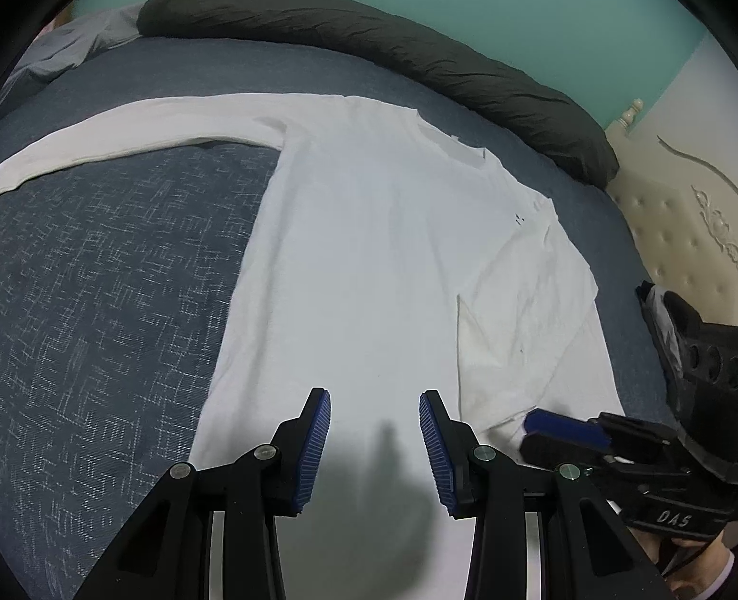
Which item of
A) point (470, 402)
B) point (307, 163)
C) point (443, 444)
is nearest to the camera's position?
point (443, 444)

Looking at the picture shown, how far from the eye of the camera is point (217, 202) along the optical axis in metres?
0.213

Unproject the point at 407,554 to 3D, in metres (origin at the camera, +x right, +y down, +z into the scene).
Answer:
(0.024, 0.156, 0.131)

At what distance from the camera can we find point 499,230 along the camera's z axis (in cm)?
34.9

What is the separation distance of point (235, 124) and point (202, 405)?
0.973 feet

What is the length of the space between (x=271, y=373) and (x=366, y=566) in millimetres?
133

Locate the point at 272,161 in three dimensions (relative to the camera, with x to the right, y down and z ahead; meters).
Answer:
(-0.096, -0.141, 0.261)

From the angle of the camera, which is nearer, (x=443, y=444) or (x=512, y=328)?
(x=443, y=444)

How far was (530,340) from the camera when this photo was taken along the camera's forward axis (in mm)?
265

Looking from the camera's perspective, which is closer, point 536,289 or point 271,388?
point 271,388

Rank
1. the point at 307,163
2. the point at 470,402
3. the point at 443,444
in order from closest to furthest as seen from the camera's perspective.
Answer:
the point at 443,444 → the point at 470,402 → the point at 307,163

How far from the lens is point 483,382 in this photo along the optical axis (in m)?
0.217

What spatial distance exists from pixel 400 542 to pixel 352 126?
44.1 centimetres

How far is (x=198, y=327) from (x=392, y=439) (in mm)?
143

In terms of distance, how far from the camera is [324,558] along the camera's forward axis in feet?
0.384

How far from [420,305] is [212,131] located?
28.2 centimetres

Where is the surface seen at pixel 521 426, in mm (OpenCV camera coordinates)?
(125, 100, 201)

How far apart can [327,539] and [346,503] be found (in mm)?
26

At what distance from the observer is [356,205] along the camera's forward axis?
26.8 centimetres

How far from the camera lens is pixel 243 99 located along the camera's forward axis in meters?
0.315

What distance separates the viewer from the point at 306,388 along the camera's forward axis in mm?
169

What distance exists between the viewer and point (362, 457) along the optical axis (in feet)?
0.522

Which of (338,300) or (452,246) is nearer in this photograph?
(338,300)
